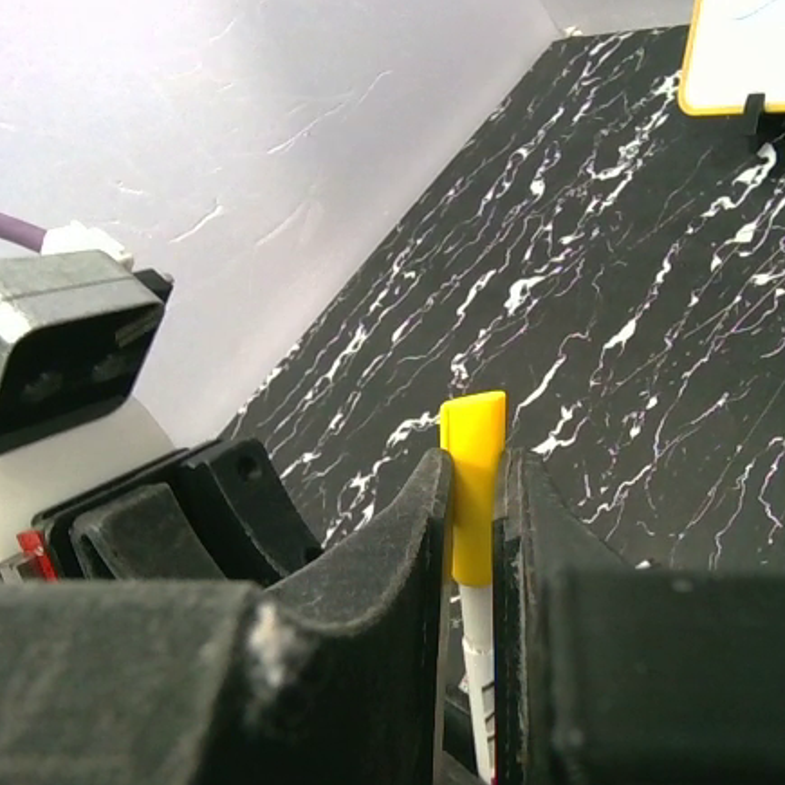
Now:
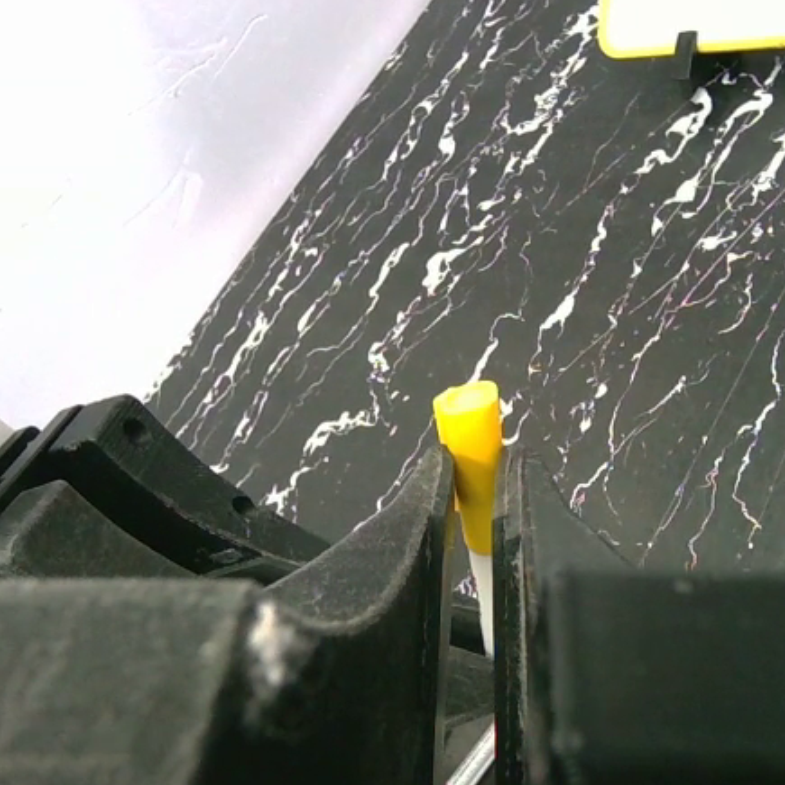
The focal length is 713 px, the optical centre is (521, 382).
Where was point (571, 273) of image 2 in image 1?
[635, 301]
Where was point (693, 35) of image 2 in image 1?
[761, 96]
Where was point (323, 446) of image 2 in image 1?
[404, 440]
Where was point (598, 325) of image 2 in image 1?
[655, 346]
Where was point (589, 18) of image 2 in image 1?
[674, 81]
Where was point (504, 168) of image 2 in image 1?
[586, 208]
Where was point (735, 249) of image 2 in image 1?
[783, 285]
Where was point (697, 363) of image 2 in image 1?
[739, 382]
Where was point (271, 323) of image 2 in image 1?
[369, 334]
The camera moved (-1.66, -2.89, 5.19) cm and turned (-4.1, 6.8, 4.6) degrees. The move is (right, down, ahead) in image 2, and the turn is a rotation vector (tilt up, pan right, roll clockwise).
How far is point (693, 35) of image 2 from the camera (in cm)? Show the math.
Match in image 1: (761, 96)
Lens distortion: small
With the camera's turn undone = (761, 96) rotated by (4.1, -6.8, -4.6) degrees = (651, 30)
Disparity in x = 651 - 693 = -42 px
Pixels from centre = 651 - 521 = 130 px
Depth = (focal length * move right - pixels from centre * move ahead) / disparity = (713 * (-1.66) - 130 * 5.19) / (-42) = (-1183.58 - 674.7) / (-42) = -1858.28 / (-42) = 44.2 cm
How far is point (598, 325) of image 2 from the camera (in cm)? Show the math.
Match in image 1: (655, 346)
Lens distortion: small
With the camera's turn undone = (655, 346) rotated by (4.1, -6.8, -4.6) degrees = (564, 288)
Disparity in y = 288 - 325 = -37 px
Pixels from centre = 288 - 382 = -94 px
Depth = (focal length * move down - pixels from centre * move ahead) / disparity = (713 * (-2.89) - (-94) * 5.19) / (-37) = (-2060.57 - (-487.86)) / (-37) = -1572.71 / (-37) = 42.5 cm
